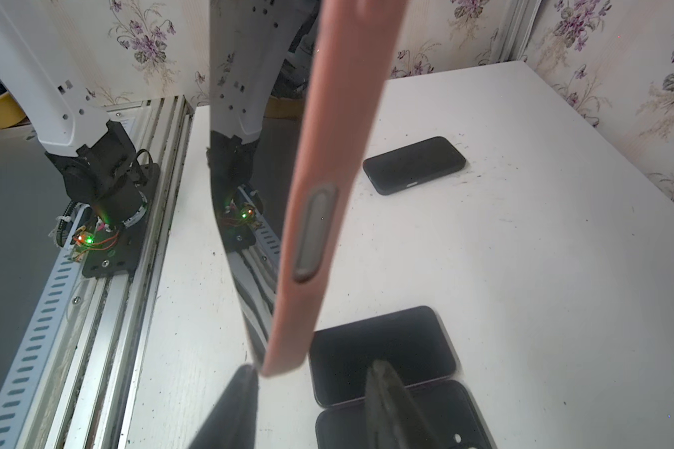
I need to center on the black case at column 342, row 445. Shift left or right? Right.
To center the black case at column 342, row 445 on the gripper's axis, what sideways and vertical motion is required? Right 3.2 cm, down 25.1 cm.
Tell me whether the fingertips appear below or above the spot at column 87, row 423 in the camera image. Above.
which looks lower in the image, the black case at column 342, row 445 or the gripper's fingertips The black case at column 342, row 445.
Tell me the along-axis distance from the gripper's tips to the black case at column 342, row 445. ~11.4 cm.
